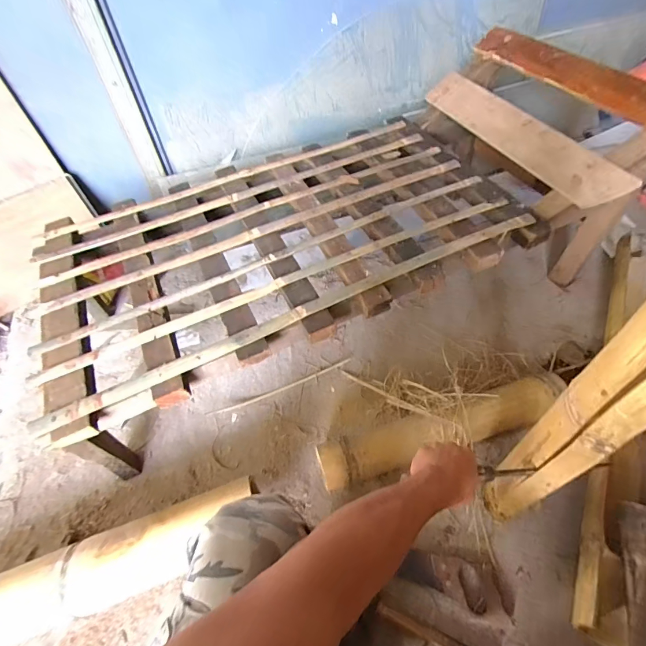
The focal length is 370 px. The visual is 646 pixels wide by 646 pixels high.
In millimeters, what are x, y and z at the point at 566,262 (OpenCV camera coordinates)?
(702, -176, 1068)

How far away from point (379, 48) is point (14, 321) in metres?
1.473

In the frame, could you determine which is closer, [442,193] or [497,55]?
[442,193]

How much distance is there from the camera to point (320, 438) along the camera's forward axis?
2.923ft

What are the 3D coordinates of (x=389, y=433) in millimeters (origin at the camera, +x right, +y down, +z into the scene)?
(144, 241, 807)

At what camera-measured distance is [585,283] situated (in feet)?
3.705

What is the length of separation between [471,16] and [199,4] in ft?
2.948

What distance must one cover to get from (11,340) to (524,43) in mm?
1705

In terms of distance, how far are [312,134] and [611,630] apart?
4.911 feet

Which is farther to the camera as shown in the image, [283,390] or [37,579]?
[283,390]

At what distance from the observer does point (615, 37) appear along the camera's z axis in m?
1.481

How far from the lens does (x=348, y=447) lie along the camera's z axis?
78.6 cm

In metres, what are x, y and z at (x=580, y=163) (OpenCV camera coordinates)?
(0.574, -0.355, 0.826)

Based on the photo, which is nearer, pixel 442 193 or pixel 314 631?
pixel 314 631

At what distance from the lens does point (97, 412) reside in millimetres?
654

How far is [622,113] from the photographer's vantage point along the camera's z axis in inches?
32.56

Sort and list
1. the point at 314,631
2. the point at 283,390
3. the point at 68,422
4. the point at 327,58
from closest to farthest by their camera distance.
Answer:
the point at 314,631 < the point at 68,422 < the point at 283,390 < the point at 327,58

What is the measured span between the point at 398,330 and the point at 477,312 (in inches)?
9.56

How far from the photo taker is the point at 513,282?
1.171 meters

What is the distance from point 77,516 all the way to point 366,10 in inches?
62.68

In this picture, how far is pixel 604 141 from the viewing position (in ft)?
5.068

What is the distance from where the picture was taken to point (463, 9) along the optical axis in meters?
1.255

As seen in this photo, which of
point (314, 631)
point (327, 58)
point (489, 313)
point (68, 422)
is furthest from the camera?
point (327, 58)
